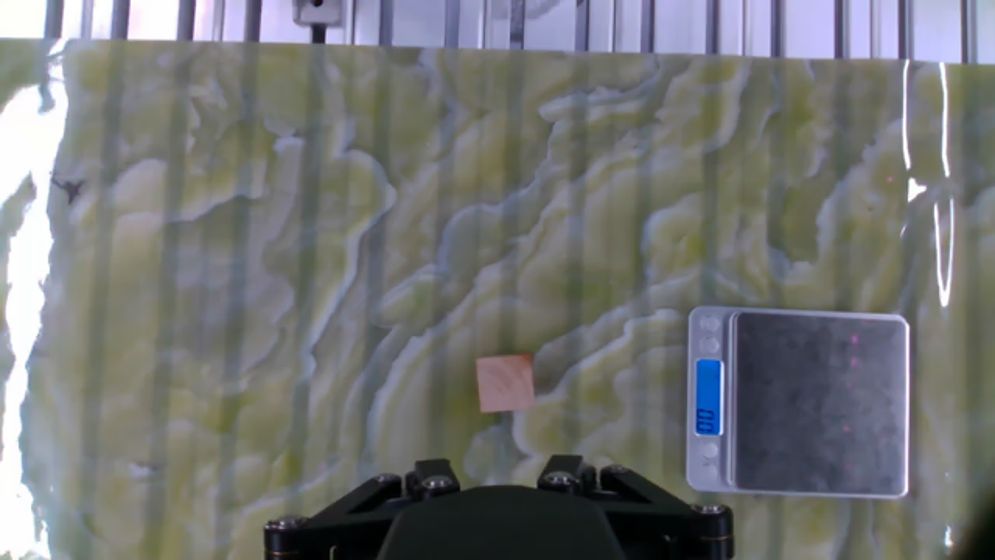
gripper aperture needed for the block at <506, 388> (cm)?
2.9 cm or so.
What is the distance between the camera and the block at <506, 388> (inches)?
Looks like 15.3 in.
